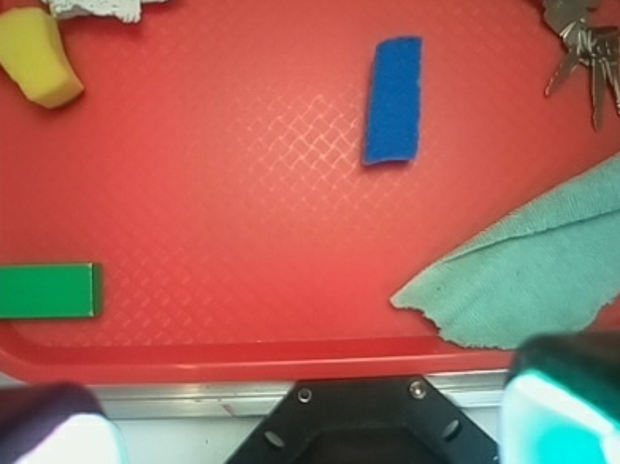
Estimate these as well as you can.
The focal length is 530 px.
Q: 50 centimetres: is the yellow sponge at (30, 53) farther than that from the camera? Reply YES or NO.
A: NO
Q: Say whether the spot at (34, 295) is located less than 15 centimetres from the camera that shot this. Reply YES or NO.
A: NO
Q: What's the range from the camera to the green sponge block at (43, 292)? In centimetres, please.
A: 30.7
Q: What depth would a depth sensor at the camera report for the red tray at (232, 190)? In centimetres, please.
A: 31.8
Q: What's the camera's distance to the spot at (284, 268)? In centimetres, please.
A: 31.5
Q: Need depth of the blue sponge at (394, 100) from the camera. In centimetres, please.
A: 31.3
